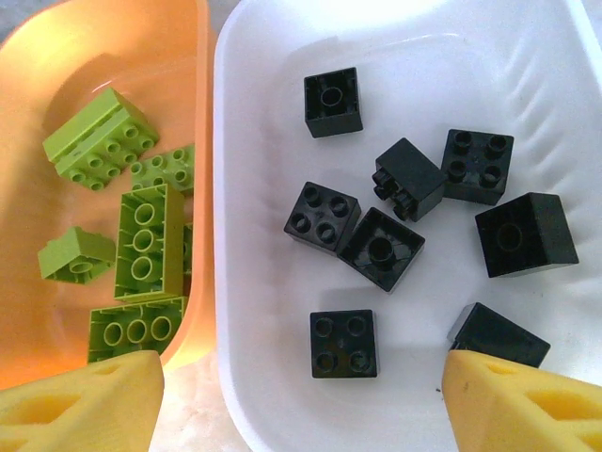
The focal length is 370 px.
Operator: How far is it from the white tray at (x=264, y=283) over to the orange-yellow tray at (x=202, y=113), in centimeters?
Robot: 9.2 cm
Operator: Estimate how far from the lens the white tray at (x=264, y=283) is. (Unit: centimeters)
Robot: 19.4 cm
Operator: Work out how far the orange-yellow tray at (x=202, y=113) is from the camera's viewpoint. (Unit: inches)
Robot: 7.2 in
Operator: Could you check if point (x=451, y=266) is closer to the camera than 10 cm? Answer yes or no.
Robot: no
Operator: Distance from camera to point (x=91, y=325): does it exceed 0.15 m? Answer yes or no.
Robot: yes
